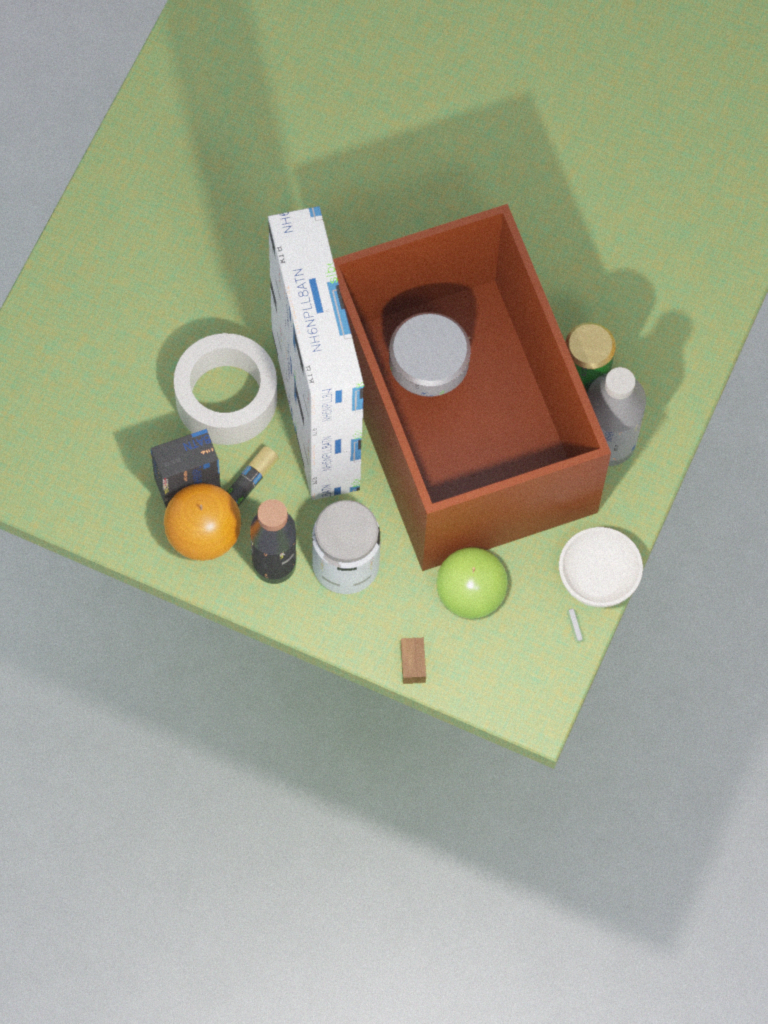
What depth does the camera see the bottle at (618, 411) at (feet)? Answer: 11.1
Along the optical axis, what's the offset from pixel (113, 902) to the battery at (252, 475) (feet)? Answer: -2.4
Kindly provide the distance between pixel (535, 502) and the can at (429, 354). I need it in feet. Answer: 0.6
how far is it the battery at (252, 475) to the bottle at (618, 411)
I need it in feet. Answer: 1.3
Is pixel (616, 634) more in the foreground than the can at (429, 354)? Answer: no
